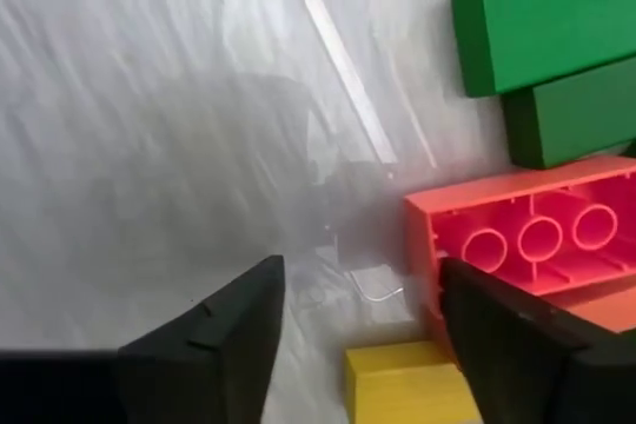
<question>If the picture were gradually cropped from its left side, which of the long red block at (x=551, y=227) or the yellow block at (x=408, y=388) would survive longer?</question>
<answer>the long red block</answer>
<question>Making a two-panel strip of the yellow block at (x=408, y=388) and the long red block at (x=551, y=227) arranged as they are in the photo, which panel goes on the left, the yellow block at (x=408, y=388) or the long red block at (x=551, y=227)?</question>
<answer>the yellow block</answer>
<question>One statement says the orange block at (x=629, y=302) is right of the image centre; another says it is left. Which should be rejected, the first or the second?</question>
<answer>the second</answer>
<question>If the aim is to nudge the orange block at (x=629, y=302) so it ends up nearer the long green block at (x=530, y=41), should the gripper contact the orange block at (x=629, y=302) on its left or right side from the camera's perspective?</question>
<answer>right</answer>
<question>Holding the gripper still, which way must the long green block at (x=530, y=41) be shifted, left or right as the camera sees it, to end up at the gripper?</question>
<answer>left</answer>
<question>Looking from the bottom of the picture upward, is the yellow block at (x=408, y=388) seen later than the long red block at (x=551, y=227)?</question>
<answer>no</answer>
